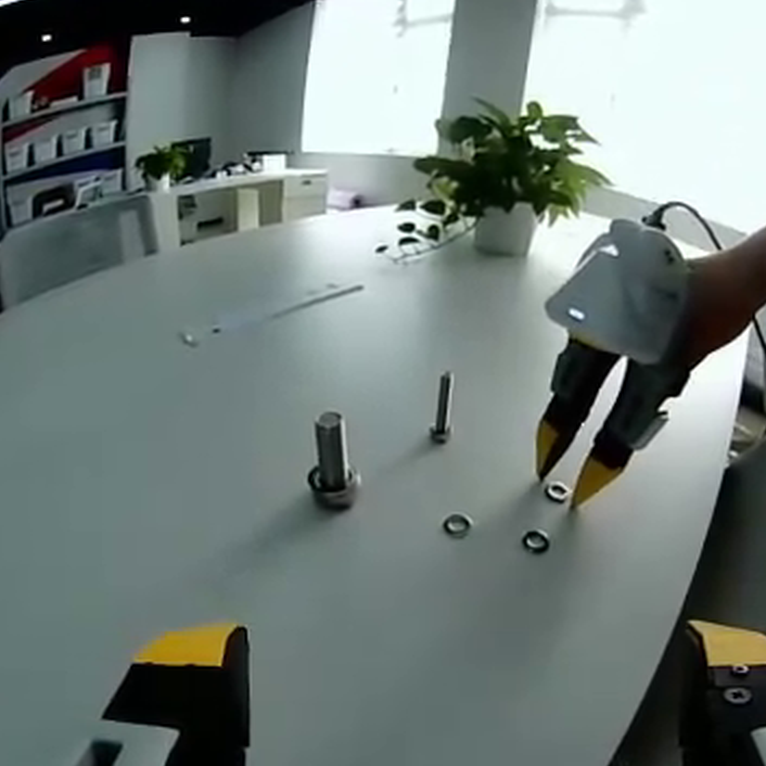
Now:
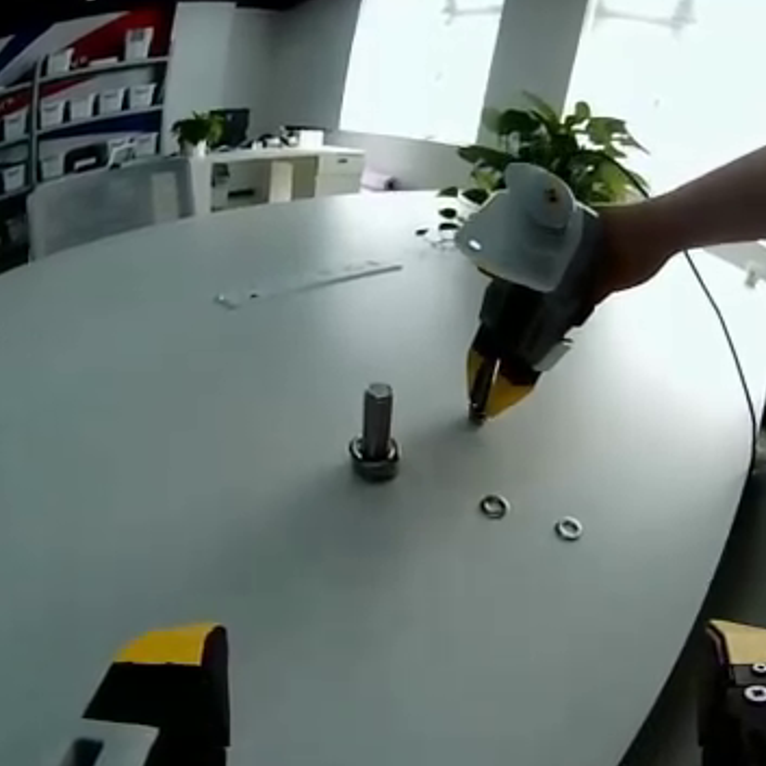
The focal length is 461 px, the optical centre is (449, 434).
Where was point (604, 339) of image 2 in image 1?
hidden
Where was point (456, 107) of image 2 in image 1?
[413, 119]
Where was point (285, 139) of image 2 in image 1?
[248, 166]
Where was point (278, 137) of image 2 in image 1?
[242, 164]
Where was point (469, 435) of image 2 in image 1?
[429, 456]
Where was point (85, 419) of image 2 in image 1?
[61, 470]
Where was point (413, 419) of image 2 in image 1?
[374, 446]
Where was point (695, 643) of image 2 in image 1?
[677, 642]
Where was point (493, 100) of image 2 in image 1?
[449, 110]
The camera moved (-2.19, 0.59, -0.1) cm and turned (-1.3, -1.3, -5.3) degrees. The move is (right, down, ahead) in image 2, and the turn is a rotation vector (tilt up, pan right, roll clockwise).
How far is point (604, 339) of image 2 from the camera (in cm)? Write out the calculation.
Same point in image 1: hidden, so can't triangulate
Depth by eye ≈ 58.9 cm
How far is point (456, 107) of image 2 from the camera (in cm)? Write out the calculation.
Same point in image 1: (413, 119)
Lens distortion: too large to triangulate
Depth by eye ≈ 275.4 cm
